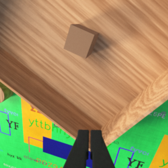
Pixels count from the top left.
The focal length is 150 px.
The camera depth at the bin @ (116, 68) is 0.194 m.
In the real scene, the spot at (4, 81) and the spot at (10, 63) are separated by 0.042 m, point to point.
The camera is separated from the cube @ (81, 40) by 0.164 m.
In the comparison between the spot at (80, 3) and the spot at (21, 17), the closer to the camera is the spot at (80, 3).
Measured point to point, the spot at (31, 70) and the bin @ (116, 68) are 0.133 m apart.
